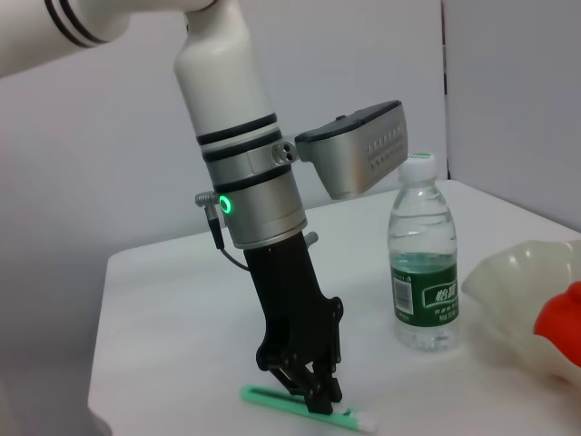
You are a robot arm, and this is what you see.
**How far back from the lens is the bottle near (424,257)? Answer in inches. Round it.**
19 in.

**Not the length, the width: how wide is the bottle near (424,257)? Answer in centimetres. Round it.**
6 cm.

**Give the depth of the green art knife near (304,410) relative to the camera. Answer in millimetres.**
446 mm.

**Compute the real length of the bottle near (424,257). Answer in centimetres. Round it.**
18 cm.

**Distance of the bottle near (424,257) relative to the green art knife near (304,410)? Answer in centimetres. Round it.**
16 cm.

